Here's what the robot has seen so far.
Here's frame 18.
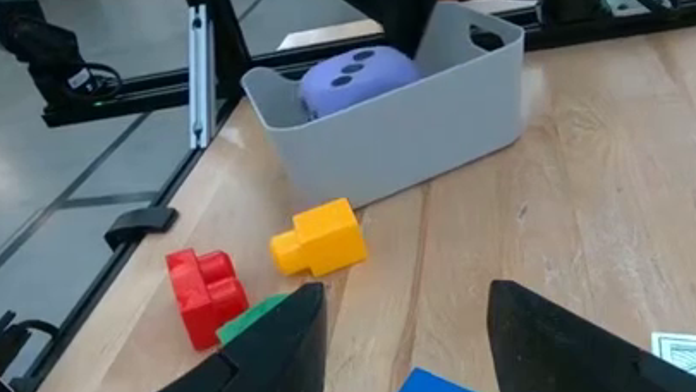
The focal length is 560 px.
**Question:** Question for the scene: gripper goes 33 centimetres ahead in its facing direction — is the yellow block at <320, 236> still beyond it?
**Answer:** No.

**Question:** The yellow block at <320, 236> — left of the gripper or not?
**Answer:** Yes.

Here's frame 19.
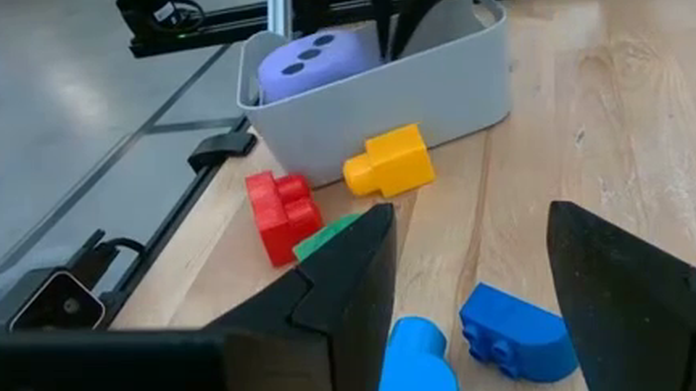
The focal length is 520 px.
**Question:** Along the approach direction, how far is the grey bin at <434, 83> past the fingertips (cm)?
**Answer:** 24.2 centimetres forward.

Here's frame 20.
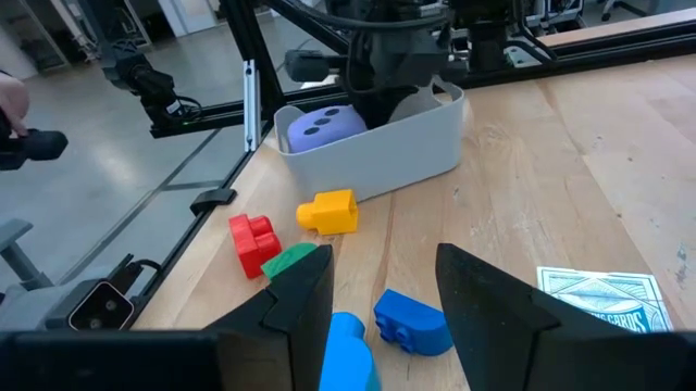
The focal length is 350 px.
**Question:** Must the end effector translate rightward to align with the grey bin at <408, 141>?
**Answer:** Yes.

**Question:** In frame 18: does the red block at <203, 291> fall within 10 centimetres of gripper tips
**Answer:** No.

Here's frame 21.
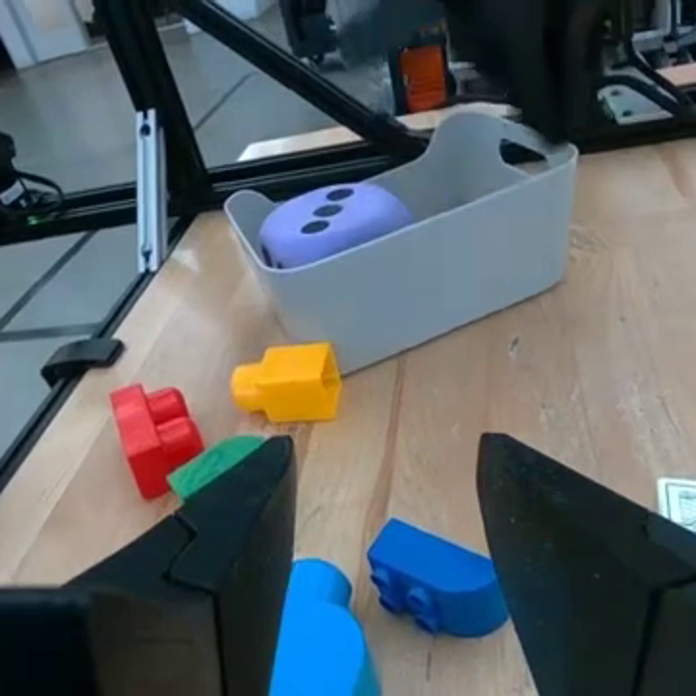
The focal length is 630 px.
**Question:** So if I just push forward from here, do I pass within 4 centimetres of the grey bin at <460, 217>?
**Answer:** No.

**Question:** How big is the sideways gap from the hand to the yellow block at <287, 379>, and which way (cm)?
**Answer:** 3.1 centimetres left, approximately.

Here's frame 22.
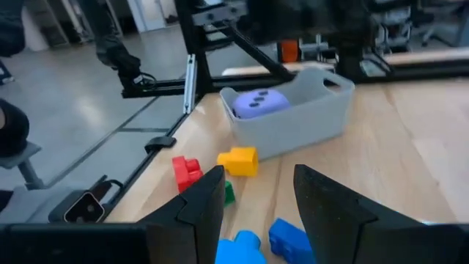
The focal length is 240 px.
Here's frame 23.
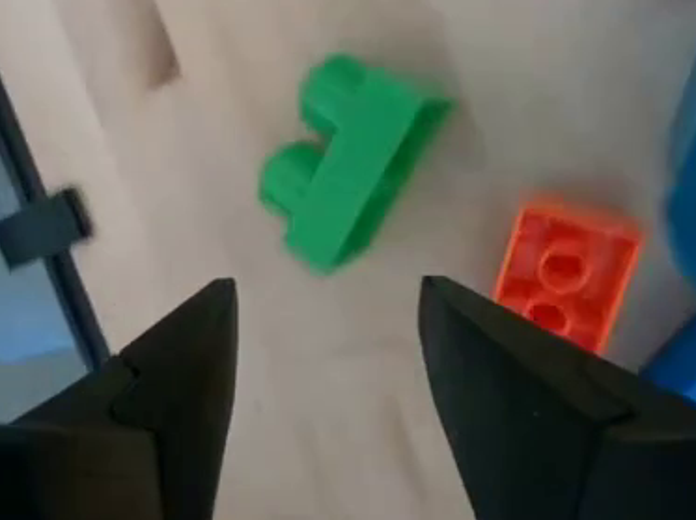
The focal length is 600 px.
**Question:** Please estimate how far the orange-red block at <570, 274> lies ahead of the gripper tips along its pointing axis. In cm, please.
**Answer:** It's 5.3 centimetres.

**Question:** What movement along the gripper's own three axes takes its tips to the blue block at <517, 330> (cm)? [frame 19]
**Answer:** Should be 3.1 centimetres right, 10.1 centimetres down and 8.2 centimetres forward.

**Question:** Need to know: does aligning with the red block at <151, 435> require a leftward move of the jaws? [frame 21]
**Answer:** Yes.

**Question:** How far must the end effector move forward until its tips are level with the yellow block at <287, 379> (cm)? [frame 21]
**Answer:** 21.5 centimetres along the approach axis.

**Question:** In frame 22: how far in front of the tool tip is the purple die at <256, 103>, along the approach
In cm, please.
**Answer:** 25.8 centimetres along the approach axis.

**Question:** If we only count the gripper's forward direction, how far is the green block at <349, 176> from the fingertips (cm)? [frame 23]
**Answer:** 7.2 centimetres forward.

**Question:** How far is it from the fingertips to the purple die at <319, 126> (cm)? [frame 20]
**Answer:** About 27.5 centimetres.

